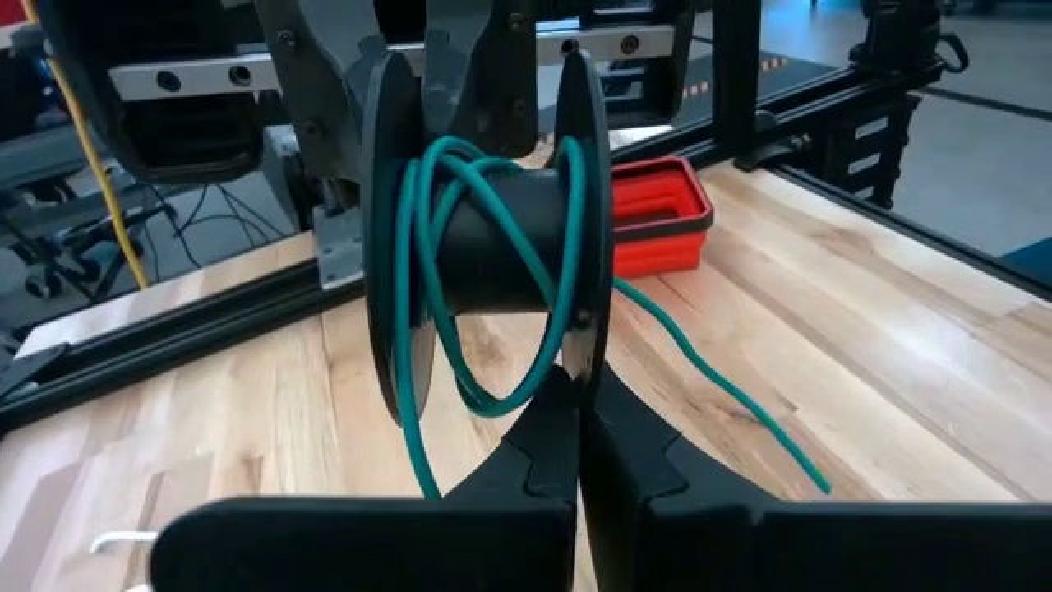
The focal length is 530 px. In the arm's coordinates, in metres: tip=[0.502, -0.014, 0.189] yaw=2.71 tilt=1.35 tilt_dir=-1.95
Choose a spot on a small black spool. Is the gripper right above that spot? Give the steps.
Small black spool: pixel (487, 282)
Going straight down, the gripper lands at: (579, 394)
Offset right in the image: about -0.014 m
Offset up in the image: about 0.010 m
Image right, in the arm's axes = (cos(yaw), sin(yaw)) = (cos(2.71), sin(2.71)) = (-0.908, 0.418)
Image up, in the arm's axes = (-sin(yaw), cos(yaw)) = (-0.418, -0.908)
Move = offset right * image right + offset up * image up = -0.014 * (-0.908, 0.418) + 0.010 * (-0.418, -0.908) = (0.009, -0.015) m
Goal = tip + move = (0.502, -0.014) + (0.009, -0.015) = (0.511, -0.029) m
Distance to move = sqrt(0.009^2 + (-0.015)^2) = 0.017 m
Lined up (within 0.02 m)? 0.017 < 0.02, so yes
